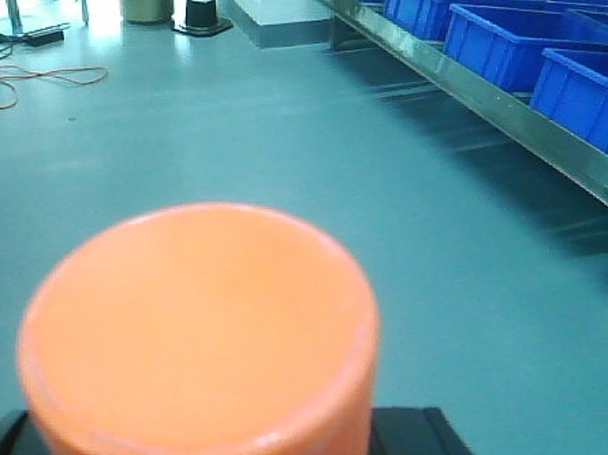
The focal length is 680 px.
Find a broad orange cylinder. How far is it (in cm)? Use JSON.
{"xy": [200, 358], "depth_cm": 8.2}
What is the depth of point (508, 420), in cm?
146.9
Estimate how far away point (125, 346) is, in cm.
8.5
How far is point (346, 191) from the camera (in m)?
2.34
